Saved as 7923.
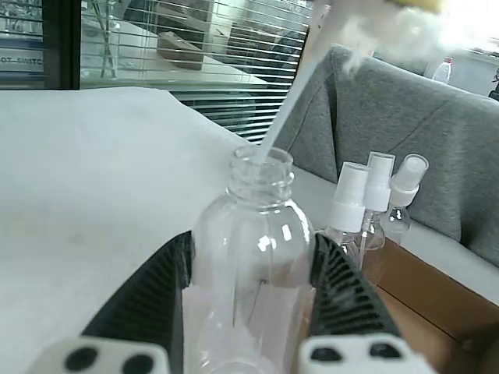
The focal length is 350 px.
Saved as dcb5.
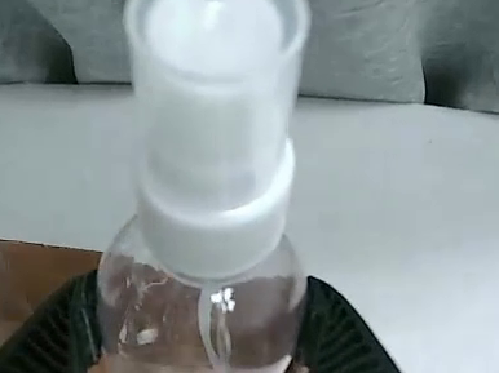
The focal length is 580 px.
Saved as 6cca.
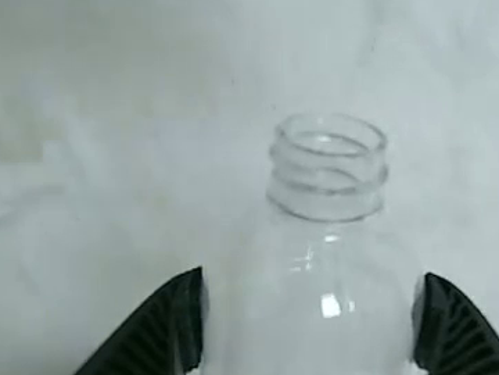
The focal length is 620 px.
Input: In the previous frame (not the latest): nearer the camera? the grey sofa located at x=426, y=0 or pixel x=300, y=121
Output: That's the grey sofa located at x=426, y=0.
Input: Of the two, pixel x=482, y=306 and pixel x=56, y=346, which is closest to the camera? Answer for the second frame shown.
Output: Should be pixel x=56, y=346.
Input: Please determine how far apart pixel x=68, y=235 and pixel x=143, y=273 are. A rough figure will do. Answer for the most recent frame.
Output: About 3 cm, straight-line.
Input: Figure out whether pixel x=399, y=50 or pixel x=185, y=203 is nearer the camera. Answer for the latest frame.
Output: Pixel x=399, y=50 is closer.
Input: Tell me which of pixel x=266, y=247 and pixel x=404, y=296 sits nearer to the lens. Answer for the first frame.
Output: Pixel x=266, y=247 is closer.
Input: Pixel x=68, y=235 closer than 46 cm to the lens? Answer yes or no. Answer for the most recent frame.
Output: yes
